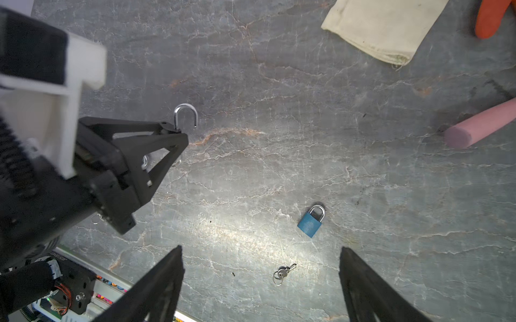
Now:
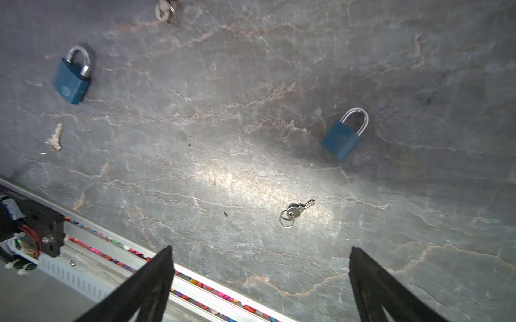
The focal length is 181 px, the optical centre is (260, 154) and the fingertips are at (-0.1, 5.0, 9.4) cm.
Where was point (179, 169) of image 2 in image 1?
[201, 238]
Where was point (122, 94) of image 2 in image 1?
[165, 184]
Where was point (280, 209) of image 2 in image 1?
[273, 270]
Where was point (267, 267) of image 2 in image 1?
[263, 318]
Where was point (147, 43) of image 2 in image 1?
[188, 154]
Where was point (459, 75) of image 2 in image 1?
[371, 189]
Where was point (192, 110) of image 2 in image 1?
[214, 198]
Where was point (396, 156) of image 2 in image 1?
[344, 235]
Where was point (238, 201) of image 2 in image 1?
[243, 264]
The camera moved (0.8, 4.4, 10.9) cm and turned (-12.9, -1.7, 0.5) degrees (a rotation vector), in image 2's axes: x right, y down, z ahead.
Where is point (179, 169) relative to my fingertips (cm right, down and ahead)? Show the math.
Same point in image 1: (201, 238)
Lens distortion: small
Without the rotation = (201, 238) rotated by (12.9, 1.7, -0.5) degrees = (211, 192)
Disparity in x = 211 − 179 = 32 px
Pixels from centre = 211 − 260 = -49 px
Depth = (focal length × move right − pixels from centre × move ahead) ÷ disparity = (181 × 0.8 − (-49) × 10.9) ÷ 32 = (144.8 − (-534.1)) ÷ 32 = 678.9 ÷ 32 = 21.2 cm
Right of the camera ≈ -9.5 cm
Down from the camera ≈ 1.6 cm
From the fingertips = (right, down, depth) − fingertips = (-9.5, 1.6, 21.2) − (-0.1, 5.0, 9.4) = (-9.4, -3.4, 11.8) cm
Would closing now pinch that exact spot? no
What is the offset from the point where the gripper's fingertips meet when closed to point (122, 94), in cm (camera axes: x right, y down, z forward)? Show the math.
Same point in image 1: (165, 184)
Lens distortion: small
Without the rotation = (165, 184) rotated by (12.9, 1.7, -0.5) degrees = (173, 144)
Disparity in x = 173 − 122 = 51 px
Pixels from centre = 173 − 260 = -87 px
Depth = (focal length × move right − pixels from centre × move ahead) ÷ disparity = (181 × 0.8 − (-87) × 10.9) ÷ 51 = (144.8 − (-948.3)) ÷ 51 = 1093.1 ÷ 51 = 21.4 cm
Right of the camera ≈ -16.4 cm
Down from the camera ≈ -6.6 cm
From the fingertips = (right, down, depth) − fingertips = (-16.4, -6.6, 21.4) − (-0.1, 5.0, 9.4) = (-16.3, -11.6, 12.0) cm
Would closing now pinch that exact spot? no
